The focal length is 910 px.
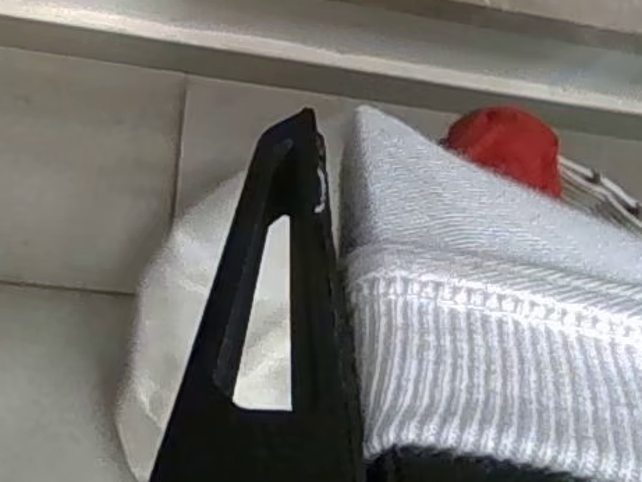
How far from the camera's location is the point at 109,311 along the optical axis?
2.953 ft

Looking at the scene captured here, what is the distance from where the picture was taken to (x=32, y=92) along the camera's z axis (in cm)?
91.3

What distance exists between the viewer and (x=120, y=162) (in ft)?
3.07

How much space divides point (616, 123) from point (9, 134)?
694mm

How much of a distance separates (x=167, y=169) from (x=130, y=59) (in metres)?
0.12

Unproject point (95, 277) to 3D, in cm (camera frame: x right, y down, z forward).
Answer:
(-22.9, 3.7, 90.2)

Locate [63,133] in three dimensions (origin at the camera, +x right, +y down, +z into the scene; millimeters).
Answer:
(-270, -113, 919)

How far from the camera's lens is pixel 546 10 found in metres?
0.80

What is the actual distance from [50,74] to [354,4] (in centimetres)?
34.8

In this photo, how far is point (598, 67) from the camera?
95.0 centimetres

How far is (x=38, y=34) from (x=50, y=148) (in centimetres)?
11.7

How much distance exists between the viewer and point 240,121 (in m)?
0.98

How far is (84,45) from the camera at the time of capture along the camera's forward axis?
913mm

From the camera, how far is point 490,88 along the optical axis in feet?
3.22

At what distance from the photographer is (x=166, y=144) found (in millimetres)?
955

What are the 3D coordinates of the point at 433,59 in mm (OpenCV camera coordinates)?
(114, -189, 937)

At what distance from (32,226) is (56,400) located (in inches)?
6.83
